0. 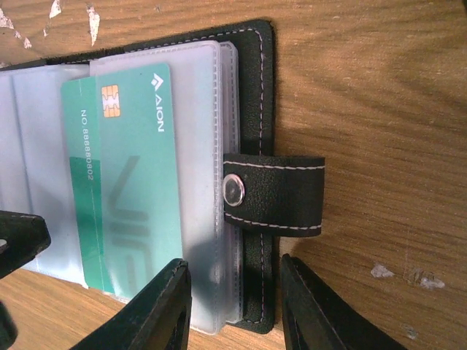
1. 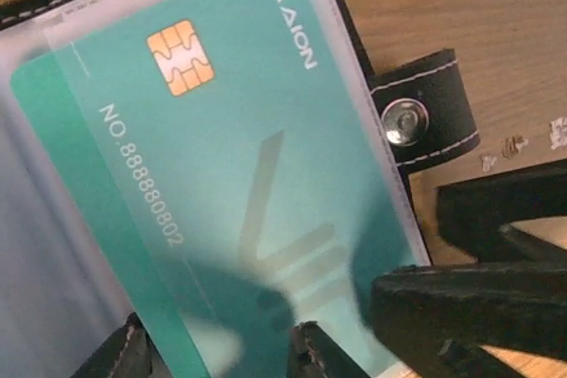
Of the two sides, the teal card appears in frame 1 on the left.
